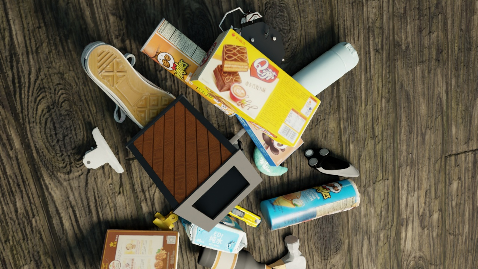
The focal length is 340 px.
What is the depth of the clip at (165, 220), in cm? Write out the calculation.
Edge pixels: (153, 221), (177, 220)
Physical size across the view ≈ 5.2 cm
Apparent size = √((177 - 153)² + (221 - 220)²) = 24 px
Distance = focal length · physical size / apparent size = 340 · 5.2 / 24 = 73.7 cm
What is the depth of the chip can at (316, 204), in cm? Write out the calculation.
Edge pixels: (262, 216), (358, 191)
Physical size across the view ≈ 23.4 cm
Apparent size = √((358 - 262)² + (216 - 191)²) = 99 px
Distance = focal length · physical size / apparent size = 340 · 23.4 / 99 = 80.4 cm
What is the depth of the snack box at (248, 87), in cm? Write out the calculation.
Edge pixels: (207, 52), (307, 124)
Physical size across the view ≈ 23.3 cm
Apparent size = √((307 - 207)² + (124 - 52)²) = 123 px
Distance = focal length · physical size / apparent size = 340 · 23.3 / 123 = 64.4 cm
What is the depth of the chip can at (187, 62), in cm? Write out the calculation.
Edge pixels: (143, 45), (235, 114)
Physical size across the view ≈ 22.4 cm
Apparent size = √((235 - 143)² + (114 - 45)²) = 115 px
Distance = focal length · physical size / apparent size = 340 · 22.4 / 115 = 66.2 cm
